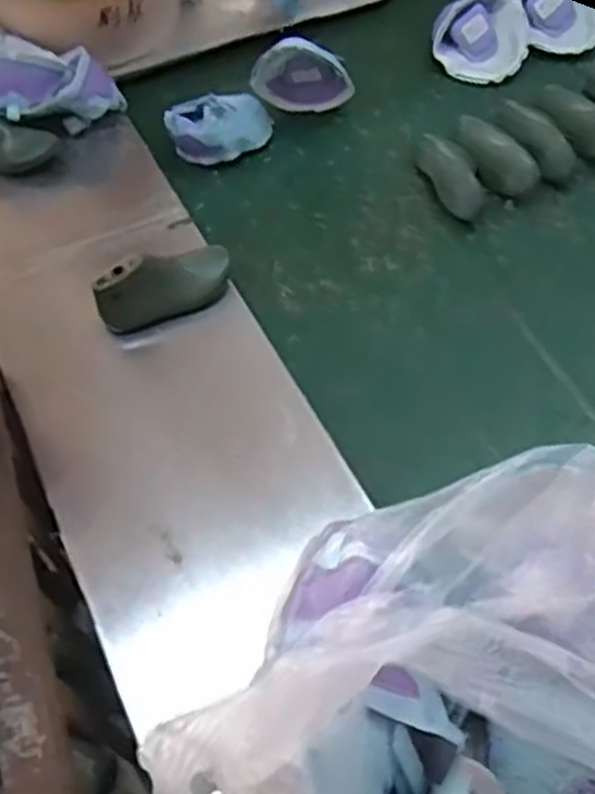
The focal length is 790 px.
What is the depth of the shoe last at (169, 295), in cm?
77.4
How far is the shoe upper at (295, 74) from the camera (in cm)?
98.3
